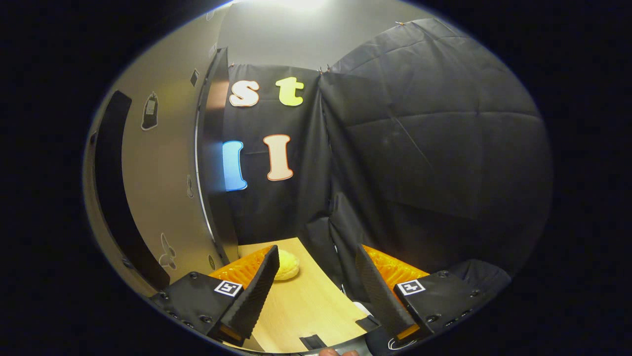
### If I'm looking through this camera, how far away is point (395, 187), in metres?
That's 0.423 m.

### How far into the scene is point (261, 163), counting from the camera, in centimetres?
It's 60.3 cm away.

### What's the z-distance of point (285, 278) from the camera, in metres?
Depth: 0.391 m.

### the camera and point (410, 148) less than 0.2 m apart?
no

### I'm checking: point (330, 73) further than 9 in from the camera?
yes

